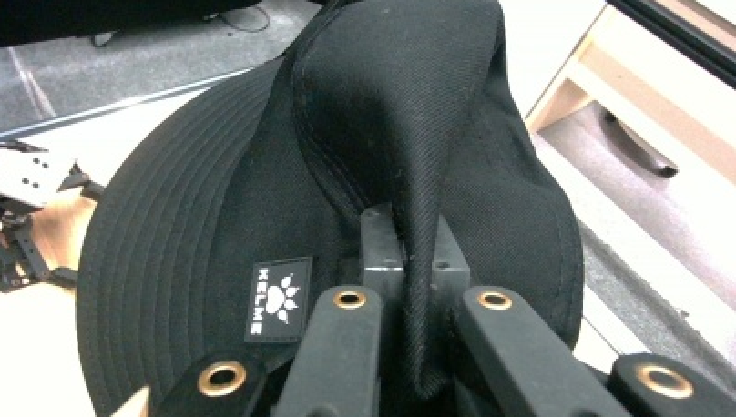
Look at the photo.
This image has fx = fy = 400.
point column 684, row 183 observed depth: 167 centimeters
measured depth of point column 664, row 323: 125 centimeters
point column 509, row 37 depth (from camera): 141 centimeters
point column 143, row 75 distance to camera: 140 centimeters
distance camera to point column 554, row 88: 138 centimeters
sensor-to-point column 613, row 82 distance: 126 centimeters
